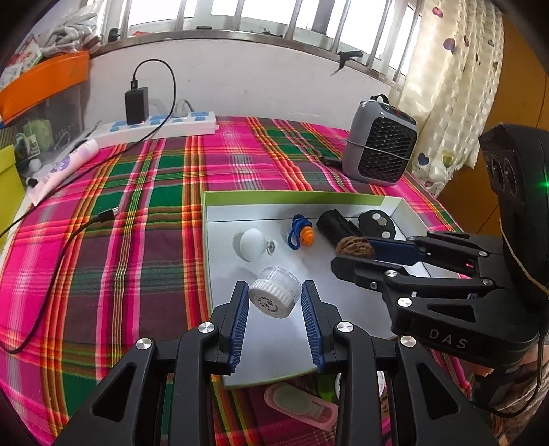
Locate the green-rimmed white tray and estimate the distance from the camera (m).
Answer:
(288,198), 0.196 m

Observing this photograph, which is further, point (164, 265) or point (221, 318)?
point (164, 265)

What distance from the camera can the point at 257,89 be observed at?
0.452 m

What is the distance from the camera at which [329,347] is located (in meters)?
0.071

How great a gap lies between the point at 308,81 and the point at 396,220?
458mm

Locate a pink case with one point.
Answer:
[300, 406]

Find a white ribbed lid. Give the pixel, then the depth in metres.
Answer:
[274,295], 0.106 metres

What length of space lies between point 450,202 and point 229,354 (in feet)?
3.892

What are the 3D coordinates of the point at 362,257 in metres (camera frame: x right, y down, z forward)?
(0.064, 0.017, 0.144)

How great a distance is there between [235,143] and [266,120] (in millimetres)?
167

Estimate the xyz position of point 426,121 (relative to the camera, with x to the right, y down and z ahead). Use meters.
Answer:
(0.543, -0.402, 0.533)

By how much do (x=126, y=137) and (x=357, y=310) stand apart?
417mm

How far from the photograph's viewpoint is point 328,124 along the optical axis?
1.895ft

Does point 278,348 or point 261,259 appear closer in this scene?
point 278,348

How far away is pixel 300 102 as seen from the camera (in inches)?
19.96

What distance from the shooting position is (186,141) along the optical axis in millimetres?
303

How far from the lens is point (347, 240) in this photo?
0.150 meters

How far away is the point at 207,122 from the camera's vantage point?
0.319 meters

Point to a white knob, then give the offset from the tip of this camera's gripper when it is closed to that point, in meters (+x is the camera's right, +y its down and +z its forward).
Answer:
(252, 241), offset (-0.017, -0.029, 0.029)

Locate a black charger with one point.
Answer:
[137,106]

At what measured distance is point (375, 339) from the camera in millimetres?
72

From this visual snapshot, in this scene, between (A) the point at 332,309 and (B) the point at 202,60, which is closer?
(A) the point at 332,309
